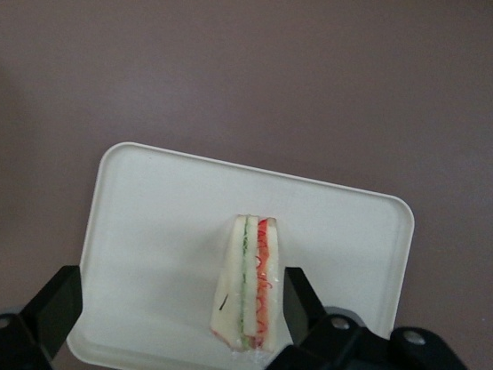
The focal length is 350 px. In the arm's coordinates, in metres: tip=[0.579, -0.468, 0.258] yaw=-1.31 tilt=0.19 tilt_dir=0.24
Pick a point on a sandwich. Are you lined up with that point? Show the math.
Sandwich: pixel (250, 285)
Spot straight below the gripper: (199, 210)
Gap right in the image ≈ 0.057 m
Gap up in the image ≈ -0.078 m
Image right, in the arm's axes = (cos(yaw), sin(yaw)) = (cos(-1.31), sin(-1.31)) = (0.258, -0.966)
Image up, in the arm's axes = (-sin(yaw), cos(yaw)) = (0.966, 0.258)
Move = gap right · image right + gap up · image up = 0.057 · (0.258, -0.966) + (-0.078) · (0.966, 0.258) = (-0.061, -0.075) m
Goal = tip + move = (0.579, -0.468) + (-0.061, -0.075) = (0.518, -0.543) m
Distance to move = √((-0.061)² + (-0.075)²) = 0.097 m
Lined up (within 0.02 m)? 0.097 ≥ 0.02, so no
